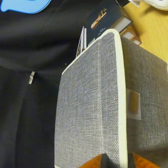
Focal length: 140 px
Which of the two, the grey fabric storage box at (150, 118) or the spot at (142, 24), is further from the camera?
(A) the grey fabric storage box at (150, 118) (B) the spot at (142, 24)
(B)
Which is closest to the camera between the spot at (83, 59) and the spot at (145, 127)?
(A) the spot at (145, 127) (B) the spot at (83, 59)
(A)
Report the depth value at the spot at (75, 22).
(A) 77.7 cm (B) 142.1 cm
(A)
